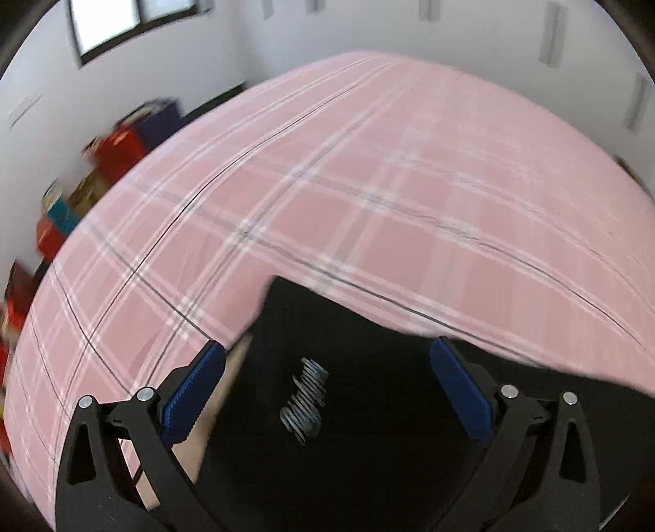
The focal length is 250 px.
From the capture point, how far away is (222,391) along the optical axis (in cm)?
13.9

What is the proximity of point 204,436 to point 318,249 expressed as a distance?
16.0 centimetres

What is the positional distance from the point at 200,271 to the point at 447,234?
213 mm

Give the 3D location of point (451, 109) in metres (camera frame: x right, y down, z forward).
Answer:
(0.237, -0.302, 0.368)

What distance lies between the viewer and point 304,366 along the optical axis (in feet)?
0.483

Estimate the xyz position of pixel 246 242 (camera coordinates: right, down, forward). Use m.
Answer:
(-0.067, -0.023, 0.206)

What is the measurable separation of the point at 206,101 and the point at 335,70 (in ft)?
5.579

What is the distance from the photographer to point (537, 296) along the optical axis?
0.167 m

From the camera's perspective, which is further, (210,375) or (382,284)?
(382,284)

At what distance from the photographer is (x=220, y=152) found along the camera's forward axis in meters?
0.292

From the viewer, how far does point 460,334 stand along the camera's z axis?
0.513 ft

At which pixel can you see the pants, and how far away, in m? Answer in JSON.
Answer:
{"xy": [369, 409], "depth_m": 0.131}

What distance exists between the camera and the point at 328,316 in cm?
16.6

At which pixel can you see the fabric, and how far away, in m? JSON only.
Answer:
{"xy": [277, 287], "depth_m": 0.180}

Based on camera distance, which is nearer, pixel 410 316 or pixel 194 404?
pixel 194 404

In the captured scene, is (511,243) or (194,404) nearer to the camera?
(194,404)

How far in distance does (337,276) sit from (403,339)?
0.213 feet

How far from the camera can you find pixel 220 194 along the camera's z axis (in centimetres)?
24.3

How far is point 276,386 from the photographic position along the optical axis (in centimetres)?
14.0
